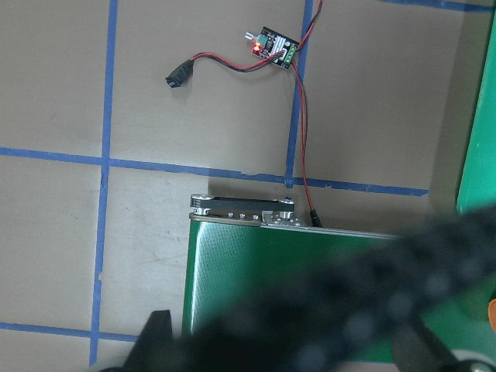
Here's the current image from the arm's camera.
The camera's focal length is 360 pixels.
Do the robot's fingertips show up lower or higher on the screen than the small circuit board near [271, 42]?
Lower
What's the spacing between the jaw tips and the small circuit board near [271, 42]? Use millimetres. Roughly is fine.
About 367 millimetres
